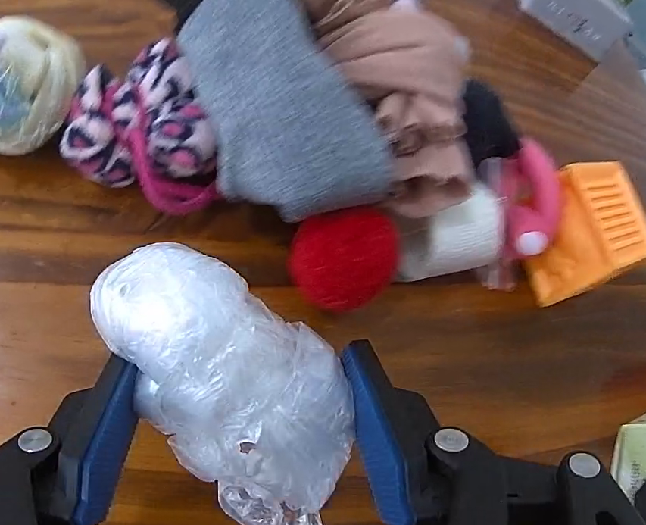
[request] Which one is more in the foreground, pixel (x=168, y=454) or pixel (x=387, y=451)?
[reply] Pixel (x=387, y=451).
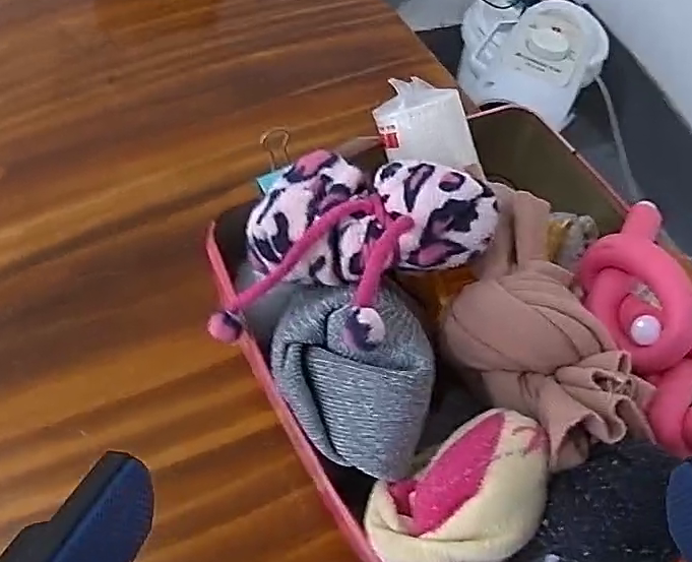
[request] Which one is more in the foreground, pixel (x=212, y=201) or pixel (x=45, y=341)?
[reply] Pixel (x=45, y=341).
